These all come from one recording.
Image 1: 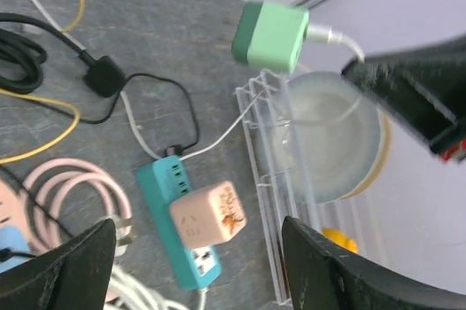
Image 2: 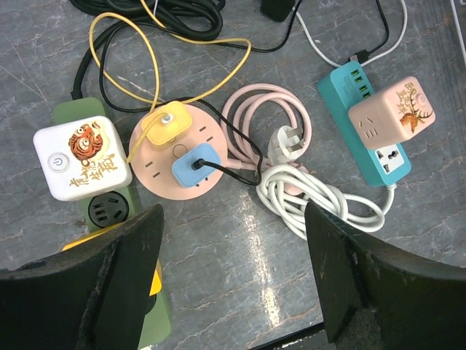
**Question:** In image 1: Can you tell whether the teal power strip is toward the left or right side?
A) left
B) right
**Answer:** A)

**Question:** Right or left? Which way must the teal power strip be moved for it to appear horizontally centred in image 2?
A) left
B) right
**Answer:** A)

